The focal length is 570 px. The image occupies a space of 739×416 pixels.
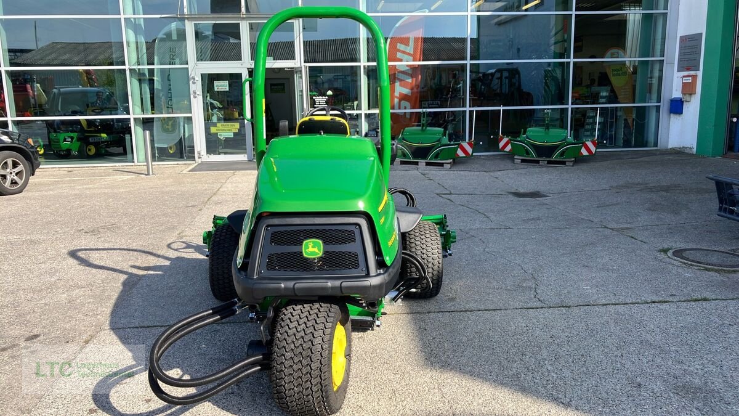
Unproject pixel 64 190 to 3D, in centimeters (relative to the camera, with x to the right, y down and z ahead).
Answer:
(-553, -31, 1042)

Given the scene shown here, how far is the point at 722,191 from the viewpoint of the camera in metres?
6.37

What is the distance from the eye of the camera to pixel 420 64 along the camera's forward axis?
14367 millimetres

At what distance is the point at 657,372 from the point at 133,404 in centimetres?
309

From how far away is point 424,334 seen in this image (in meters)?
4.11

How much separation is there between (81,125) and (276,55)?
4928 millimetres

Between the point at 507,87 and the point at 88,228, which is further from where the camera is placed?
the point at 507,87

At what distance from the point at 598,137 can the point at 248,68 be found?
9.20 m

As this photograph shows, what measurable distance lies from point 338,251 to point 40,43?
13477 mm

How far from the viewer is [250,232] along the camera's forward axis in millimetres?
3264

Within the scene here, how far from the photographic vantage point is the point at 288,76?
16.7 m

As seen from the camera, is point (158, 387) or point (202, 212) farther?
point (202, 212)

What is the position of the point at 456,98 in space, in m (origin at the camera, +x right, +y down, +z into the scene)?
(2.23, -2.78, 14.69)

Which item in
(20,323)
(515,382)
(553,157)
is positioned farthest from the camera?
(553,157)

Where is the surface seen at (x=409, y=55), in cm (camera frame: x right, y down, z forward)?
(99, -382, 1438)

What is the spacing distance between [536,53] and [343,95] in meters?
5.07

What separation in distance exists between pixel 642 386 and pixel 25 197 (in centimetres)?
983

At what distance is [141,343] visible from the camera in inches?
159

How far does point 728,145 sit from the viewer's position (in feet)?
43.4

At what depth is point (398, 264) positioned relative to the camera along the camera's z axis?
11.3 ft

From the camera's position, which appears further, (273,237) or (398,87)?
(398,87)

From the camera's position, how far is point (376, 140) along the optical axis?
483 cm

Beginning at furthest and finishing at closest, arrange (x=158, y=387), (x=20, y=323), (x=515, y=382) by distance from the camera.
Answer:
(x=20, y=323) > (x=515, y=382) > (x=158, y=387)
